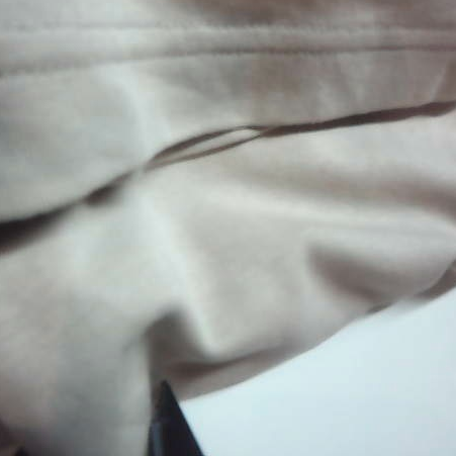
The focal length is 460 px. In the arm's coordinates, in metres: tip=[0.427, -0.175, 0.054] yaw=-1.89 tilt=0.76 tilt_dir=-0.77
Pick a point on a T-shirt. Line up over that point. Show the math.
T-shirt: at (164, 273)
Where the gripper would land: (118, 398)
Offset right in the picture: about 0.008 m
Offset up in the picture: about 0.026 m
Picture right, in the arm's axes = (cos(yaw), sin(yaw)) = (cos(-1.89), sin(-1.89)) = (-0.314, -0.949)
Picture up, in the arm's axes = (-sin(yaw), cos(yaw)) = (0.949, -0.314)
Move = offset right * picture right + offset up * picture up = 0.008 * (-0.314, -0.949) + 0.026 * (0.949, -0.314) = (0.022, -0.016) m
Goal = tip + move = (0.427, -0.175) + (0.022, -0.016) = (0.449, -0.191) m
Distance to move = sqrt(0.022^2 + (-0.016)^2) = 0.027 m
Lined up before the move (within 0.02 m)? 0.027 >= 0.02, so no
